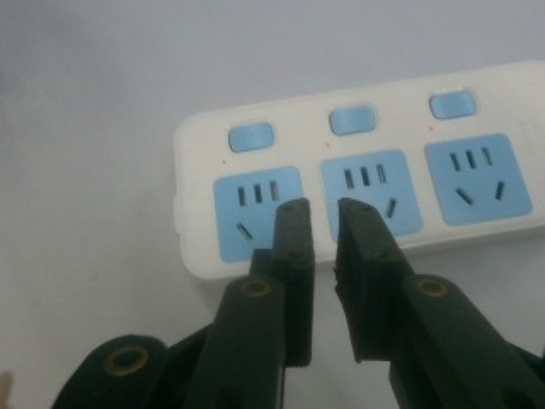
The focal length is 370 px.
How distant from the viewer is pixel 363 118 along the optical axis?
15.0 centimetres

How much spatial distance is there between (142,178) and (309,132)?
88 millimetres

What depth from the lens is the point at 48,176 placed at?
19.1 cm

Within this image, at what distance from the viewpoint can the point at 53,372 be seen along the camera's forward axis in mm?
163

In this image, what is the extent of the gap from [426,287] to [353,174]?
80 millimetres

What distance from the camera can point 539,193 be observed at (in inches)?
5.30

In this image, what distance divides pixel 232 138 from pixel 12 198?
0.394 ft

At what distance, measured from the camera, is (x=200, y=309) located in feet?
0.543

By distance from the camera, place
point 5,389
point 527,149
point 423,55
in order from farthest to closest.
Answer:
point 423,55, point 5,389, point 527,149

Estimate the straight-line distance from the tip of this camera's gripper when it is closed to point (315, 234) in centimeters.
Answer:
2.8

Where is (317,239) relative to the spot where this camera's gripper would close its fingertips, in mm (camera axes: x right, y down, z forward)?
(3, 7, 27)

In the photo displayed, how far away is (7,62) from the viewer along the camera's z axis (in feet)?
0.698

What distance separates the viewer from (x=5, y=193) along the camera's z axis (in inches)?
7.49

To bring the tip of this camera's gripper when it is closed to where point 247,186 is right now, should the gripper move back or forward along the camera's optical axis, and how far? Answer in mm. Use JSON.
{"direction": "forward", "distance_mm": 35}

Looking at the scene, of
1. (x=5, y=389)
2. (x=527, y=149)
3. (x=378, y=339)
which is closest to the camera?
(x=378, y=339)

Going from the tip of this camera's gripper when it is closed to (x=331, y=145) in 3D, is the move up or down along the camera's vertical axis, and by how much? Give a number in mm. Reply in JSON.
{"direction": "up", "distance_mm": 30}

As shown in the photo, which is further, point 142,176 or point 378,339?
point 142,176

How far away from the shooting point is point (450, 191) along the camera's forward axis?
5.42 inches

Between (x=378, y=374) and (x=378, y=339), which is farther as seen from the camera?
(x=378, y=374)

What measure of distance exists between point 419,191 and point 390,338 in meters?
0.079

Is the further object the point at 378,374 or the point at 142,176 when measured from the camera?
the point at 142,176

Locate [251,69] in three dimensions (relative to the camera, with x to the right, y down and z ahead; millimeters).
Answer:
(-11, -72, 197)

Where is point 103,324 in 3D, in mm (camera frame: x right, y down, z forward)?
(-75, 53, 167)

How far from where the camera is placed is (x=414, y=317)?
63 mm

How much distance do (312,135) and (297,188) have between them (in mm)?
24

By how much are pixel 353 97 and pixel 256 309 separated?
0.115m

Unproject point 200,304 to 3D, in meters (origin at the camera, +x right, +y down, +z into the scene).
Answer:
(-0.032, 0.044, 0.166)
